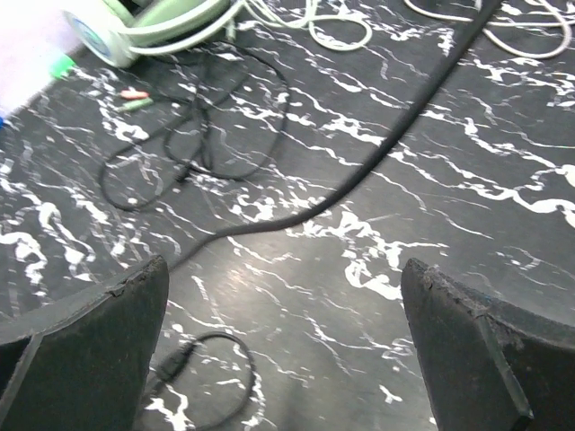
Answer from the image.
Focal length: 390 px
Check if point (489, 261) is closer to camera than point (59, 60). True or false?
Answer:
True.
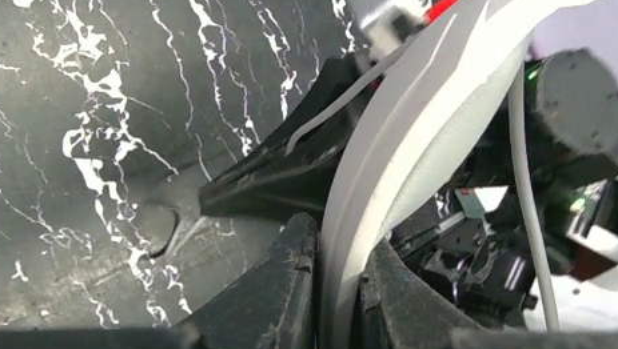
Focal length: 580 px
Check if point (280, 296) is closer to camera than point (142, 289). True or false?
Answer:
True.
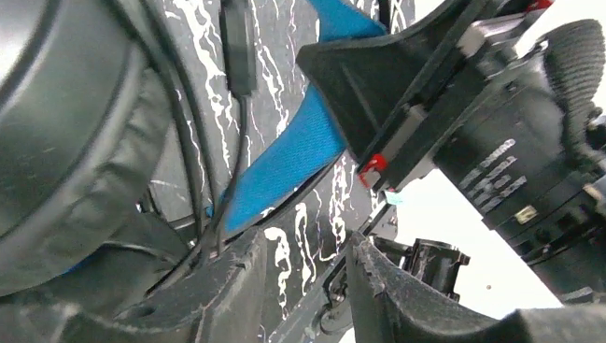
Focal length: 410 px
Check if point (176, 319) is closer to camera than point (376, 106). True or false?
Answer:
True.
